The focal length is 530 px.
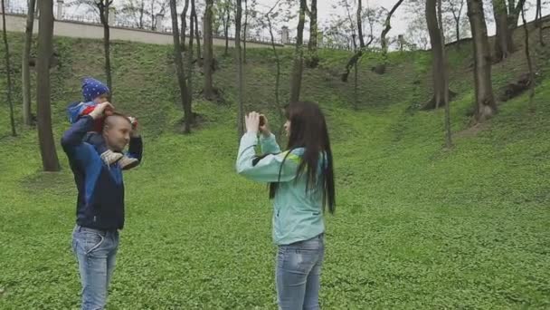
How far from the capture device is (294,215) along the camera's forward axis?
2.91m

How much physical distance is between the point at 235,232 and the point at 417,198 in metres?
4.32

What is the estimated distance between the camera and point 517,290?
196 inches

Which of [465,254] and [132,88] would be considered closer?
[465,254]

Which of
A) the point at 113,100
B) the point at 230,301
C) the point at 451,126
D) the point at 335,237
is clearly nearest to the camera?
the point at 230,301

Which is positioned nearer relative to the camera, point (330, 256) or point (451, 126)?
point (330, 256)

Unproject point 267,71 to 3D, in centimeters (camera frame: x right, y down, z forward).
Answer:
(-38, -414, 2614)

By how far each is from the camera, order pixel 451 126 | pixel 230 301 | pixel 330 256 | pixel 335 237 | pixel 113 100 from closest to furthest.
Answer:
pixel 230 301 < pixel 330 256 < pixel 335 237 < pixel 451 126 < pixel 113 100

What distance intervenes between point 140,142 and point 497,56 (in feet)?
72.6

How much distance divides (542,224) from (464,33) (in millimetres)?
34770

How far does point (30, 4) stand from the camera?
18.0 m

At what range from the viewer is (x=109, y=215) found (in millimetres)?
3051

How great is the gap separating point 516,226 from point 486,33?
962 centimetres

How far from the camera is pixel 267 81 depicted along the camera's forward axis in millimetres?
24766

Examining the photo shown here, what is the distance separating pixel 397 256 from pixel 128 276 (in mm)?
3053

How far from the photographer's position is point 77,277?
17.9 ft

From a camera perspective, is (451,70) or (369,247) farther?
(451,70)

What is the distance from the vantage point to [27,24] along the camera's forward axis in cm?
1755

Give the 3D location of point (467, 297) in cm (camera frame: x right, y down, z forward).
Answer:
(175, 130, 481)

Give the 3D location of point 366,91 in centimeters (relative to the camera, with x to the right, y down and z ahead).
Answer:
(439, -305, 2531)

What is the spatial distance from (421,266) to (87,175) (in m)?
4.05

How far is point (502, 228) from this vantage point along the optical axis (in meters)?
7.56

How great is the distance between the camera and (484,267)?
18.7 feet
